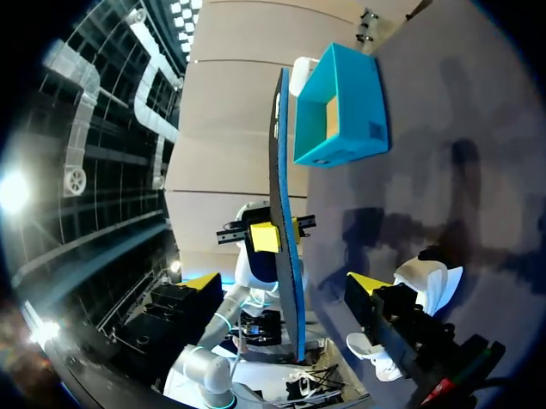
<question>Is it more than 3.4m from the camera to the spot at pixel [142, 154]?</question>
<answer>Yes</answer>
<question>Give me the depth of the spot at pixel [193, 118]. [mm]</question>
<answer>Somewhere near 1606mm.</answer>
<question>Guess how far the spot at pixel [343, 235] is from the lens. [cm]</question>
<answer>Its depth is about 54.6cm.</answer>
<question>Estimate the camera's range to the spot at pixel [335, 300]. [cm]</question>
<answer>Roughly 54.0cm.</answer>
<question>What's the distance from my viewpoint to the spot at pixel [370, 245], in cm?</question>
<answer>40.7cm from the camera.</answer>
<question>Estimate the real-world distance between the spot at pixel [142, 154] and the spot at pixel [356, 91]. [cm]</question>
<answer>roughly 610.9cm</answer>
